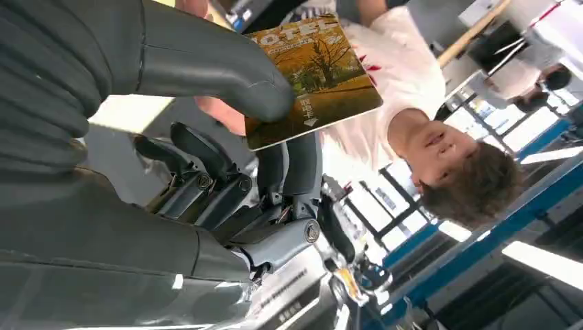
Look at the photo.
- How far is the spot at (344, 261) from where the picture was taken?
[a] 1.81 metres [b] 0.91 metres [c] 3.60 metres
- [a]
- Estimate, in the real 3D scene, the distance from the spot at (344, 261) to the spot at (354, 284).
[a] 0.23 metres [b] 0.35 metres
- [a]
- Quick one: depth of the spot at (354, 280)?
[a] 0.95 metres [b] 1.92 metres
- [b]
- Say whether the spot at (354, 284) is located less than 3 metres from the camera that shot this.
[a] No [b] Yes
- [b]
